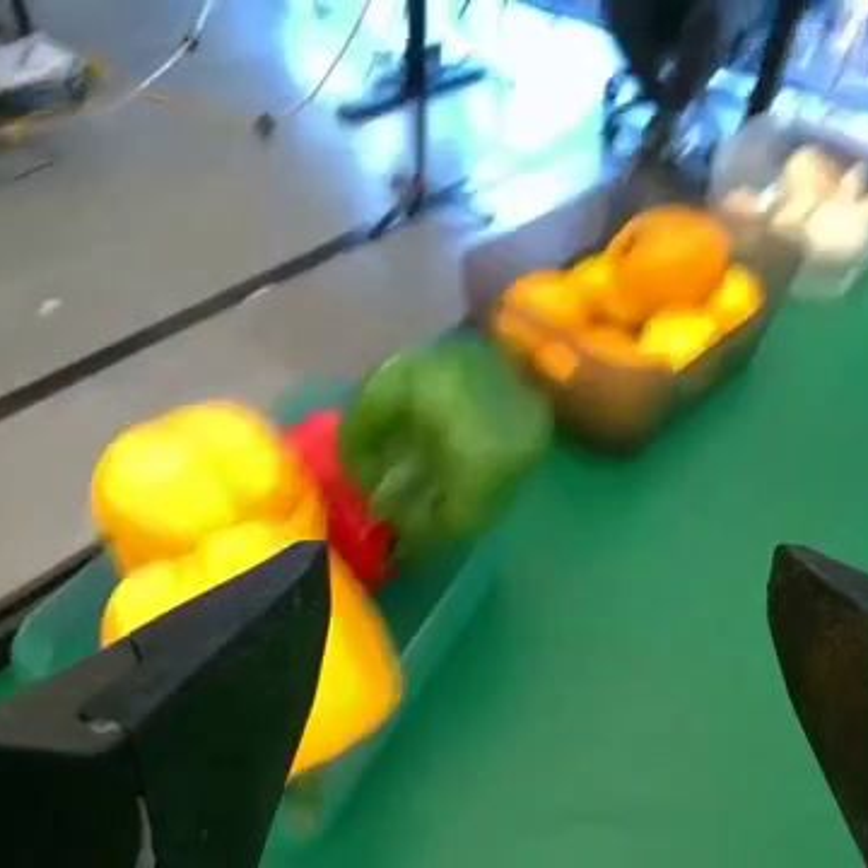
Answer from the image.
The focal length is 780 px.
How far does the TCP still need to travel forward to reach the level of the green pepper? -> 168 mm or so.
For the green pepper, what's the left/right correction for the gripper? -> Probably 24 mm to the left.
